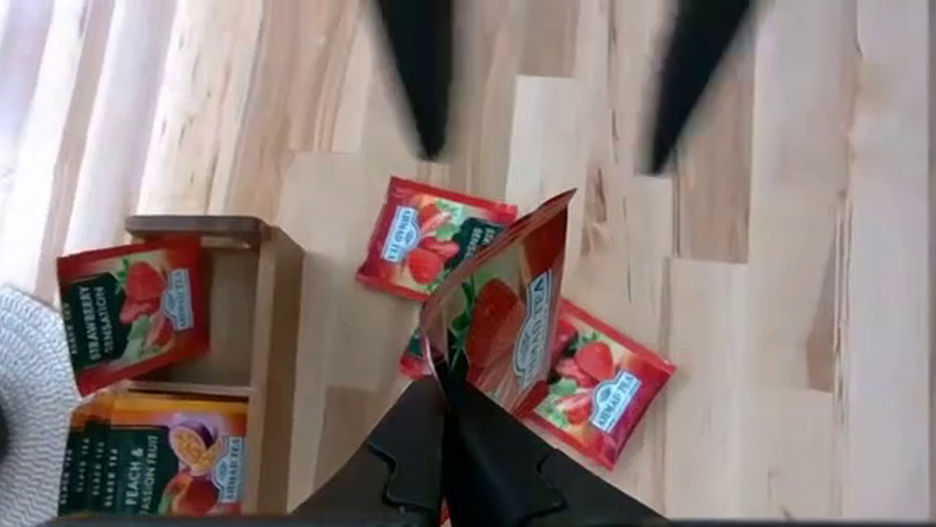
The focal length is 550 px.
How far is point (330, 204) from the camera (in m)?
0.324
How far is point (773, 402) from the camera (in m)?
0.281
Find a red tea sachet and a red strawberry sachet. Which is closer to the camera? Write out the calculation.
Red tea sachet: pixel (439, 223), depth ≈ 30.9 cm
Red strawberry sachet: pixel (133, 298), depth ≈ 26.4 cm
Comparison: 26.4 < 30.9
Closer: red strawberry sachet
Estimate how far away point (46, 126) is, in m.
0.354
